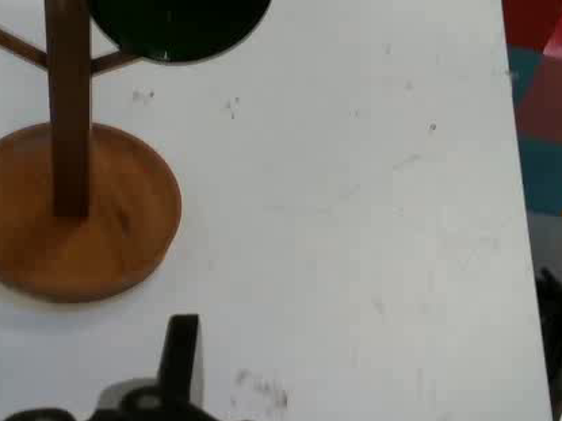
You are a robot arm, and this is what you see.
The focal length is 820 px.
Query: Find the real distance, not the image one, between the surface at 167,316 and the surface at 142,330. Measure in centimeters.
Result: 2 centimeters
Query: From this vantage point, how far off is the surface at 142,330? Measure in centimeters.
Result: 51 centimeters
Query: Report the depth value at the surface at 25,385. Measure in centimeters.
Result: 47 centimeters
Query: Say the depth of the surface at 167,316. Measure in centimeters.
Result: 52 centimeters
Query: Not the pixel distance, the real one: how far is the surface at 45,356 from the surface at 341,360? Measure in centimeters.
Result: 18 centimeters
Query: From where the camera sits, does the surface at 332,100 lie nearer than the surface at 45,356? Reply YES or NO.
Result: NO
